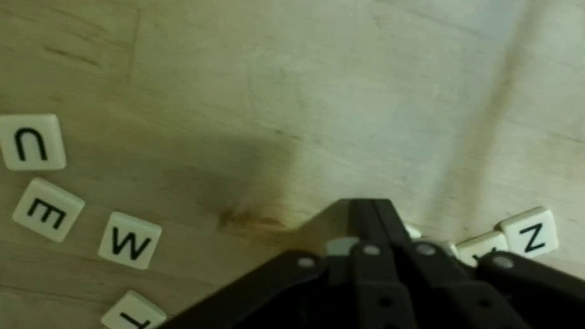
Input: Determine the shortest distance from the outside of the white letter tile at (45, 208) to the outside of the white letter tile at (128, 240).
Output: approx. 1 cm
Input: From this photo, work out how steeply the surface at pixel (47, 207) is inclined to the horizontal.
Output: approx. 1°
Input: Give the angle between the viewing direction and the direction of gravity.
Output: approx. 23°
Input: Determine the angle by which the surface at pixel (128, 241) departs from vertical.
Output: approx. 89°
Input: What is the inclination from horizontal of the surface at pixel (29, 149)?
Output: approx. 2°
